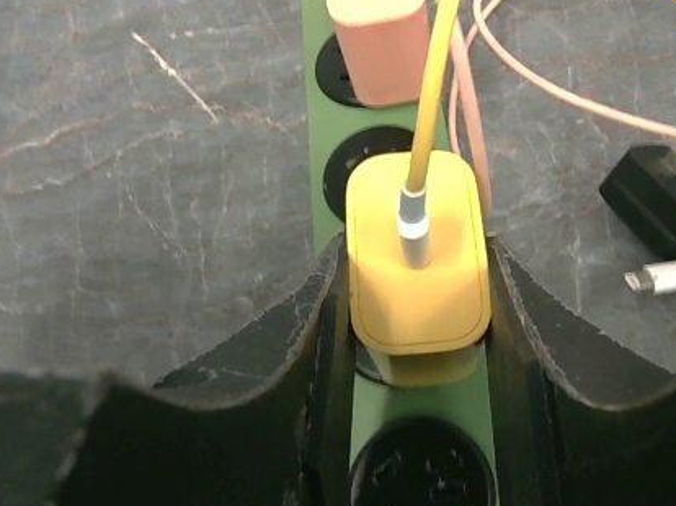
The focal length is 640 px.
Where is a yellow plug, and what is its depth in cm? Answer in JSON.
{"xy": [420, 319], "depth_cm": 12.1}
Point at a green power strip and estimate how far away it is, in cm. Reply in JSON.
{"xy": [462, 402], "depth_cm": 16.6}
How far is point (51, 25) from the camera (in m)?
0.285
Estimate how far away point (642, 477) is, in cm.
4.4
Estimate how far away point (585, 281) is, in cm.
20.7
